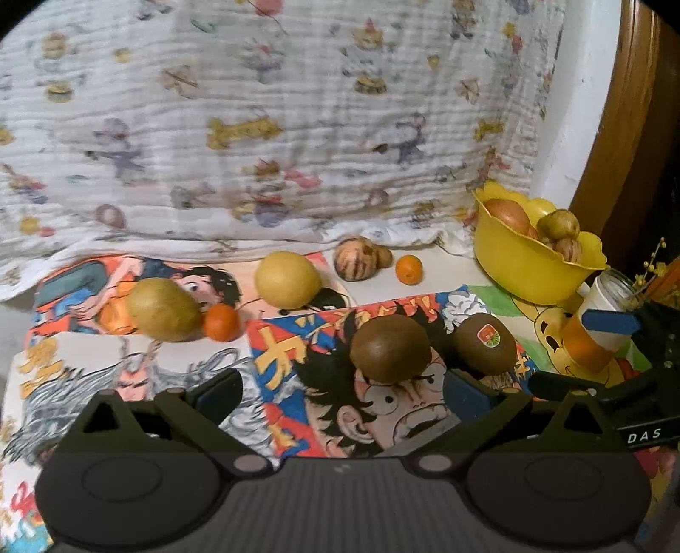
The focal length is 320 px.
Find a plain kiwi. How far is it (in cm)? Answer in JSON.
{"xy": [390, 348], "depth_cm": 24.0}
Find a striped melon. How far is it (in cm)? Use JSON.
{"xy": [356, 258], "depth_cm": 33.8}
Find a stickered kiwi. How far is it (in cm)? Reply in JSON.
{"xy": [484, 343], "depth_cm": 26.0}
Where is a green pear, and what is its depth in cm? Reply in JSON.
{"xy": [164, 309], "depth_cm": 22.8}
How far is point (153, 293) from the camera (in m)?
0.227
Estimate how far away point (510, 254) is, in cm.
33.6
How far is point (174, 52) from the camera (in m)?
0.179
